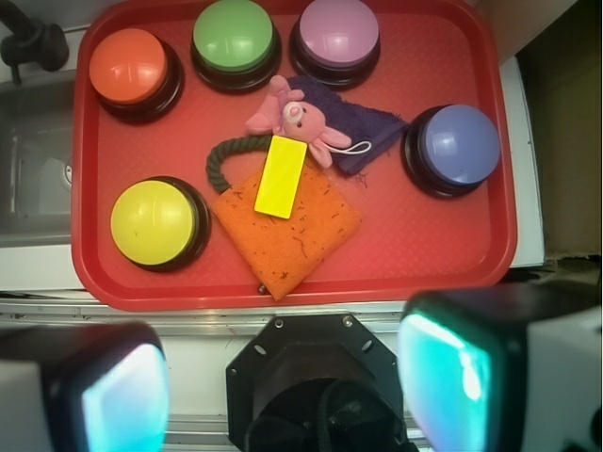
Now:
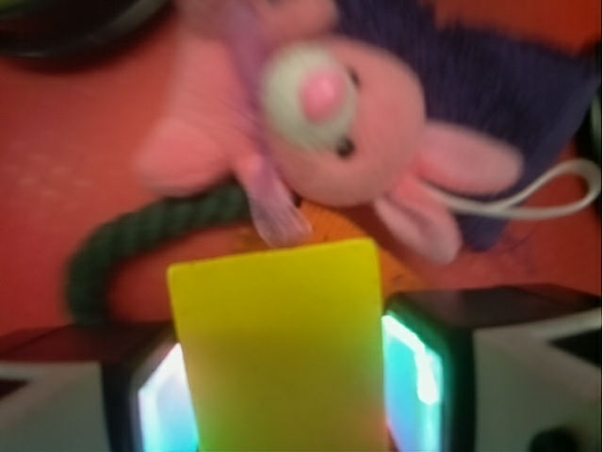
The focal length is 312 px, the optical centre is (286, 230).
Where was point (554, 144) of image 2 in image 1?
[376, 143]
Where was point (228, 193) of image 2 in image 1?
[268, 137]
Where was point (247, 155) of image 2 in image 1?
[276, 126]
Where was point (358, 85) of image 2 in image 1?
[304, 111]
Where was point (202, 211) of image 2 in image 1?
[259, 142]
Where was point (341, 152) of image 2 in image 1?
[298, 125]
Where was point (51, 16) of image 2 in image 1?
[229, 77]
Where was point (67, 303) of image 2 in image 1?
[209, 161]
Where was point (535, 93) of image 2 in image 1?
[369, 125]
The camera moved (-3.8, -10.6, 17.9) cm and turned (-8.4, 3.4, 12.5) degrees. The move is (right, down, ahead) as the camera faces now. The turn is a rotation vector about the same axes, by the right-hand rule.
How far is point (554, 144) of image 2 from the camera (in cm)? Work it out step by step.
Same point in image 1: (376, 143)
Lens distortion: too large to triangulate
Estimated depth: about 8.5 cm
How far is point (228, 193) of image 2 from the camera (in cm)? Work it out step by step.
Same point in image 1: (268, 137)
Lens distortion: small
With the camera's turn undone = (268, 137) rotated by (8.4, -3.4, -12.5) degrees = (222, 93)
Parallax in y = 93 - 193 = -100 px
Pixels from centre = 93 - 230 = -137 px
Depth = (focal length * move down - pixels from centre * move ahead) / parallax = (312 * (-10.6) - (-137) * 17.9) / (-100) = (-3307.2 - (-2452.3)) / (-100) = -854.9 / (-100) = 8.5 cm
